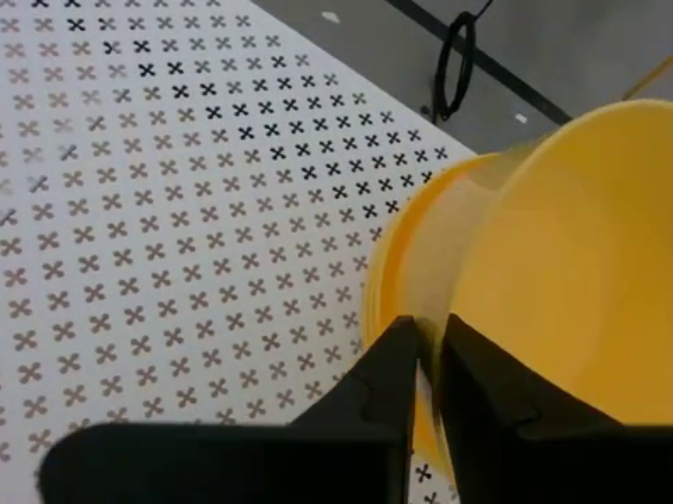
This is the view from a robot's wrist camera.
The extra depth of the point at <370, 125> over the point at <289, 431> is 18.4 centimeters.
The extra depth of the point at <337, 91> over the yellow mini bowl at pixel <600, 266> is 6.8 centimeters.
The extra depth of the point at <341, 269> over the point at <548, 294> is 4.3 centimeters.
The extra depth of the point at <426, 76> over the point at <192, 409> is 122.8 centimeters.
